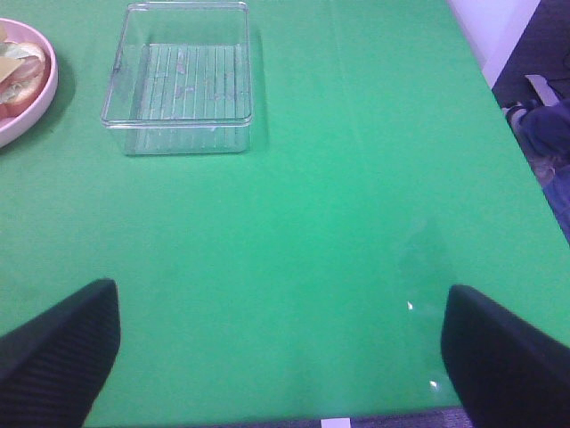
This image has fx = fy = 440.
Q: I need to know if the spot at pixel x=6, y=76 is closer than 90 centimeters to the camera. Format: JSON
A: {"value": true}
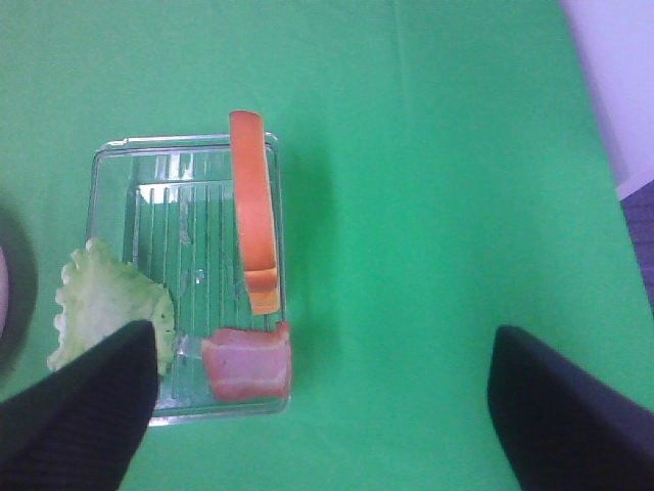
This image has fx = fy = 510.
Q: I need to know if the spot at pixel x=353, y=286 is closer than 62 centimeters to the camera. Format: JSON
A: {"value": true}
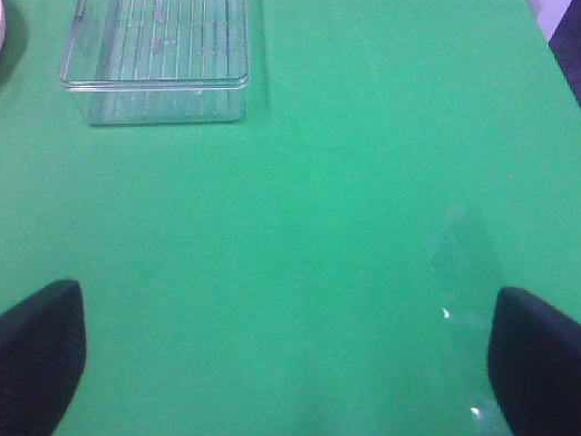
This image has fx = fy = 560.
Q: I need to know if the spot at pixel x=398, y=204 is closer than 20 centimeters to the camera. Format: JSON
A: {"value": false}
